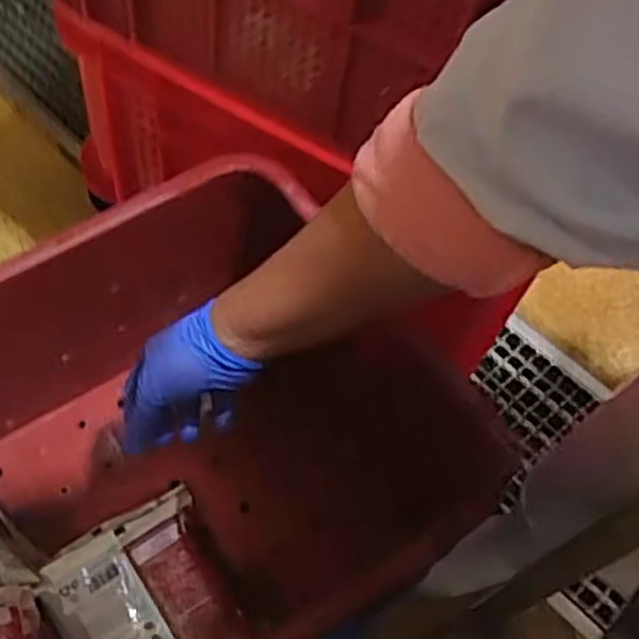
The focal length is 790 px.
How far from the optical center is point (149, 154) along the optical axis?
0.816 metres

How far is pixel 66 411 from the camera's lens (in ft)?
2.542

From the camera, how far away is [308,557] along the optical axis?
71.9 centimetres

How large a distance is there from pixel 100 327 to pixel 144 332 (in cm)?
5.4

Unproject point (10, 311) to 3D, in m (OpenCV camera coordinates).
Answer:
(-0.256, -0.007, 0.626)

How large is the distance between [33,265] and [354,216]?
1.000 feet

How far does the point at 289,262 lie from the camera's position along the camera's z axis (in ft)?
1.469

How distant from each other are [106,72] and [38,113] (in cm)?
60.3

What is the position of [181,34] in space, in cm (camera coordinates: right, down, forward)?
(-11.6, -23.4, 65.4)

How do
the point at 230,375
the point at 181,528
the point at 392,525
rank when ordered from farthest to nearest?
the point at 392,525, the point at 181,528, the point at 230,375

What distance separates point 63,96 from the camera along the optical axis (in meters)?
1.389

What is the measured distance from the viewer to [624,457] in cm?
73.0

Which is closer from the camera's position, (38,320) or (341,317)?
(341,317)

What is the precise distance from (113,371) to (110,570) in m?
0.219

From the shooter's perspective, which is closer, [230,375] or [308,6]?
[230,375]

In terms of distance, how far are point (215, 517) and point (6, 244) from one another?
0.666m

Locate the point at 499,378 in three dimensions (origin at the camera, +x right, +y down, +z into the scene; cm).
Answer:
(24.9, 8.5, 115.7)

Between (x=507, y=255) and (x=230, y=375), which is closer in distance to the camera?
(x=507, y=255)

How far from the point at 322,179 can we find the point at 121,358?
0.862 ft

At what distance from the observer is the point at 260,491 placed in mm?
770

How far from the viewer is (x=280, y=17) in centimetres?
61.1

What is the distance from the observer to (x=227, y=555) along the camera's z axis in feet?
2.393

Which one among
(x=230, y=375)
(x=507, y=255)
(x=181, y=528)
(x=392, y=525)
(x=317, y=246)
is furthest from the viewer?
(x=392, y=525)
